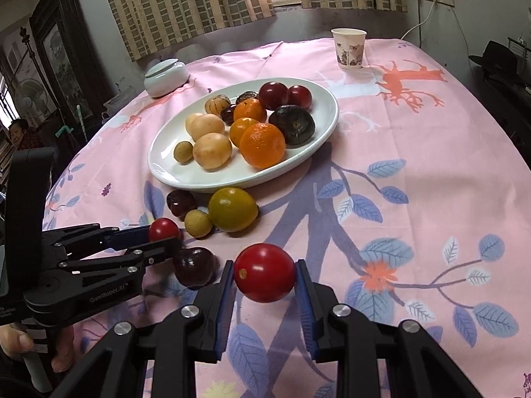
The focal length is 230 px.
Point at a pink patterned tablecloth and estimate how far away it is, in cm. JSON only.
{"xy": [440, 169], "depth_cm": 18.3}
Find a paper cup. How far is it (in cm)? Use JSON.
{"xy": [348, 49], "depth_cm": 36.1}
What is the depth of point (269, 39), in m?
0.975
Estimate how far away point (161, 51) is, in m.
1.092
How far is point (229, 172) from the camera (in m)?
0.254
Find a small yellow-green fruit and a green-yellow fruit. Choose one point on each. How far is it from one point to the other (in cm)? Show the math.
Small yellow-green fruit: pixel (199, 223), depth ≈ 20.3 cm
Green-yellow fruit: pixel (233, 209), depth ≈ 19.0 cm
Offset across the image ≈ 3.5 cm
Depth offset = 20.3 − 19.0 = 1.3 cm
Total distance = √(offset across the image² + depth offset²) = √(3.5² + 1.3²) = 3.7 cm
